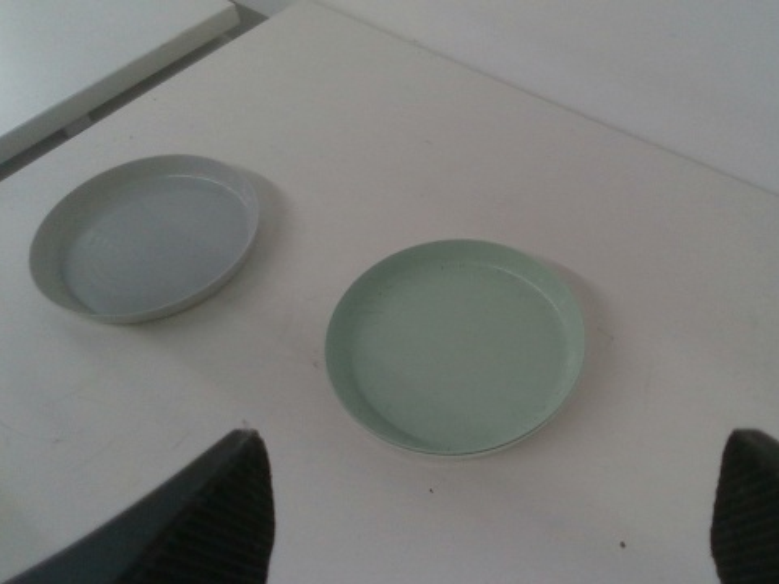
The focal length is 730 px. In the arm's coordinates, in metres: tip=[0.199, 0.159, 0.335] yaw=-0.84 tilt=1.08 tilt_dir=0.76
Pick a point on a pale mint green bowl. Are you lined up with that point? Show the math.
Pale mint green bowl: at (456, 339)
Going straight down, the gripper lands: below the picture
Error right in the picture ≈ -0.022 m
Error up in the picture ≈ 0.281 m
Picture right, in the arm's axes = (cos(yaw), sin(yaw)) = (cos(-0.84), sin(-0.84)) = (0.667, -0.745)
Picture up, in the arm's axes = (-sin(yaw), cos(yaw)) = (0.745, 0.667)
Move = error right · picture right + error up · picture up = -0.022 · (0.667, -0.745) + 0.281 · (0.745, 0.667) = (0.195, 0.204) m
New position = tip + move = (0.199, 0.159) + (0.195, 0.204) = (0.394, 0.363) m
Length of the move = √(0.195² + 0.204²) = 0.282 m
Lined up (within 0.02 m)? 0.282 ≥ 0.02, so no
